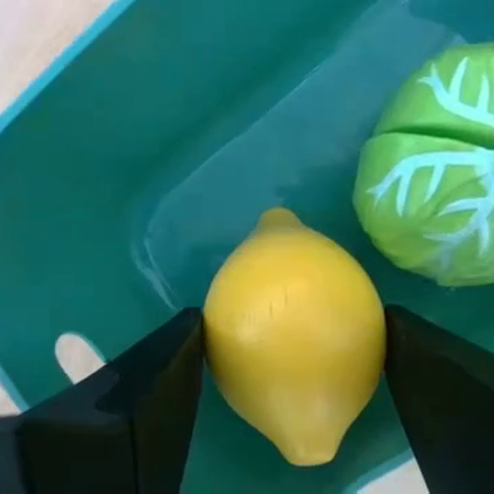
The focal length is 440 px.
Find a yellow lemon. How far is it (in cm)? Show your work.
Position in the image: (294, 314)
Edges: (216, 275), (369, 397)
Size in pixels = √((369 - 216)² + (397 - 275)²) = 196 px
Actual size ≈ 4.3 cm
Distance = focal length × actual size / size in pixels = 440 × 4.3 / 196 = 9.7 cm
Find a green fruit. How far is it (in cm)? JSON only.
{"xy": [483, 173], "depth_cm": 8.1}
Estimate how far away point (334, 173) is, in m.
0.132
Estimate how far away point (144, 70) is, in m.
0.098
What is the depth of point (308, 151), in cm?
13.3
